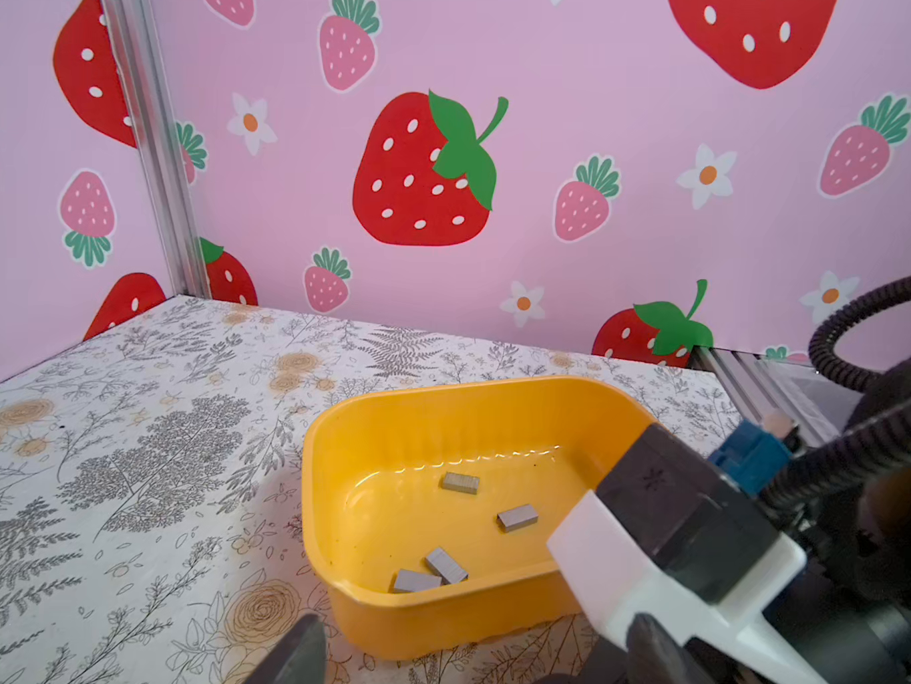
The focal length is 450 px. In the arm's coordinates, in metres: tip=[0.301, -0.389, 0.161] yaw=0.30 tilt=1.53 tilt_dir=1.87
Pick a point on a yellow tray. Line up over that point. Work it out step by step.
Yellow tray: pixel (343, 438)
Where the gripper would land: below the image
Gap right in the image ≈ -0.090 m
Gap up in the image ≈ 0.200 m
Image right, in the arm's axes = (cos(yaw), sin(yaw)) = (cos(0.30), sin(0.30)) = (0.955, 0.296)
Image up, in the arm's axes = (-sin(yaw), cos(yaw)) = (-0.296, 0.955)
Move = gap right × image right + gap up × image up = -0.090 × (0.955, 0.296) + 0.200 × (-0.296, 0.955) = (-0.145, 0.164) m
New position = tip + move = (0.301, -0.389) + (-0.145, 0.164) = (0.156, -0.225) m
Length of the move = √((-0.145)² + 0.164²) = 0.219 m
Lined up to begin with (within 0.02 m)? 0.219 ≥ 0.02, so no
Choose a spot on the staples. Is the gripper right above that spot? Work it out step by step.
Staples: pixel (459, 483)
Where the gripper would land: below the image
Gap right in the image ≈ -0.009 m
Gap up in the image ≈ 0.205 m
Image right, in the arm's axes = (cos(yaw), sin(yaw)) = (cos(0.30), sin(0.30)) = (0.955, 0.296)
Image up, in the arm's axes = (-sin(yaw), cos(yaw)) = (-0.296, 0.955)
Move = gap right × image right + gap up × image up = -0.009 × (0.955, 0.296) + 0.205 × (-0.296, 0.955) = (-0.069, 0.193) m
New position = tip + move = (0.301, -0.389) + (-0.069, 0.193) = (0.232, -0.196) m
Length of the move = √((-0.069)² + 0.193²) = 0.205 m
Lined up (within 0.02 m)? 0.205 ≥ 0.02, so no
